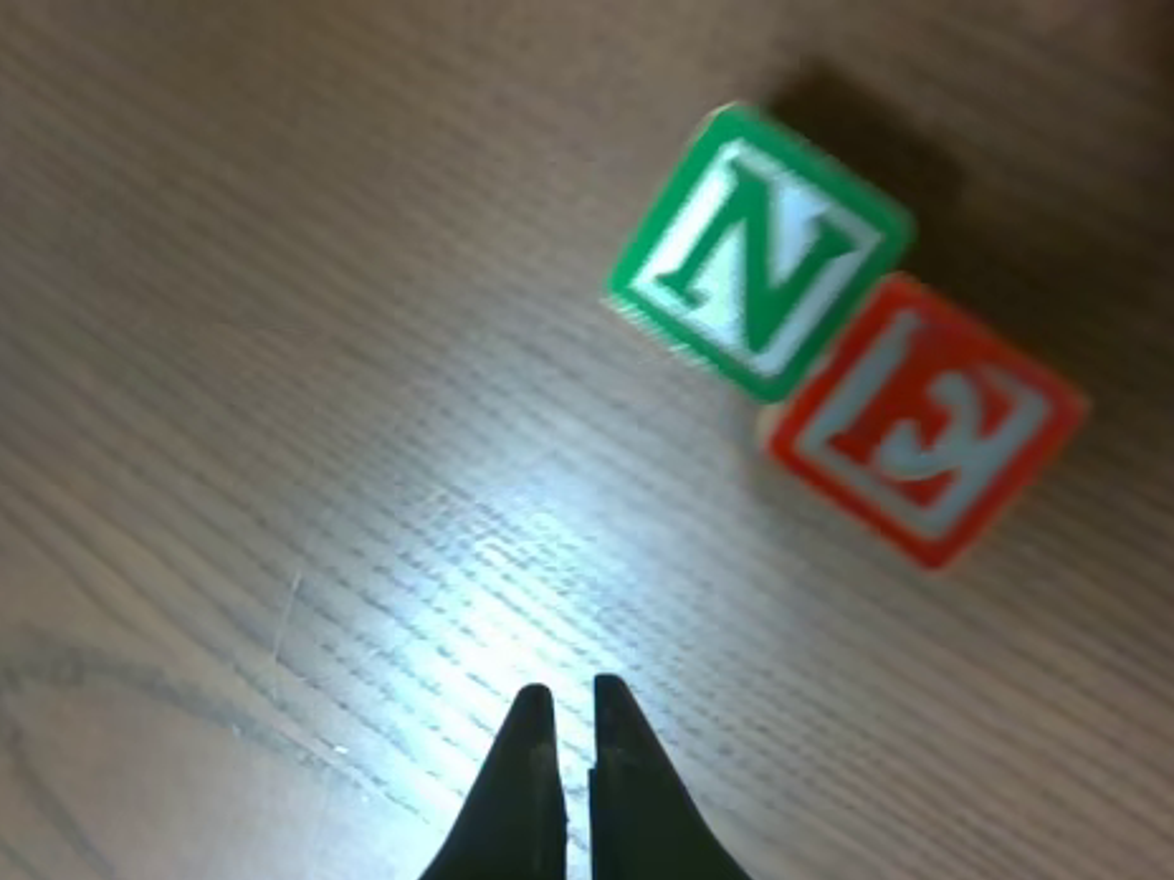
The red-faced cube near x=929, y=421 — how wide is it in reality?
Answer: 1.1 in
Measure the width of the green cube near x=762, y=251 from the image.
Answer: 1.1 in
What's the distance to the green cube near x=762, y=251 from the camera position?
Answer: 4.2 in
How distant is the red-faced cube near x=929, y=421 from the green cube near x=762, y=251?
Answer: 1.2 in
